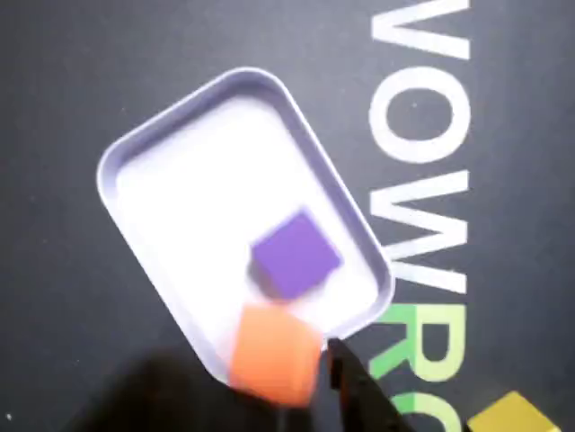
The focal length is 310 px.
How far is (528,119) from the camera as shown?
0.492 ft

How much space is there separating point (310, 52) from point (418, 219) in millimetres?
97

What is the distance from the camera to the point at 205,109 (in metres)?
0.149

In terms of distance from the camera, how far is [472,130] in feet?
0.497

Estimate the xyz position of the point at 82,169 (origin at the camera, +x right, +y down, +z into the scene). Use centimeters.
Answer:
(-10.1, -2.5, 15.6)

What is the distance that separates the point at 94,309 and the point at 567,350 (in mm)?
234

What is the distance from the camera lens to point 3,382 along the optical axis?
15.6 cm

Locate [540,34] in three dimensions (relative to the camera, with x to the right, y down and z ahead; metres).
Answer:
(0.124, -0.090, 0.148)

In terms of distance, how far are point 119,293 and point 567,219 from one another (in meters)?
0.223

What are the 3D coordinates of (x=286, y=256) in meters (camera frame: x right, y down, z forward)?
(0.000, 0.015, 0.128)

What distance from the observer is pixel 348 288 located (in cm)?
14.8

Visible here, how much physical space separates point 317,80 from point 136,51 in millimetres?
91

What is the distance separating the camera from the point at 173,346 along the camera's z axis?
155mm

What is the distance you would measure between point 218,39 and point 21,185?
121mm

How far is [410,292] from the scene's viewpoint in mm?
149

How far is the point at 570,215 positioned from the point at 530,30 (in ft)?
0.303

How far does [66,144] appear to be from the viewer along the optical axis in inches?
6.10

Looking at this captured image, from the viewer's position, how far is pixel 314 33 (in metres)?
0.153
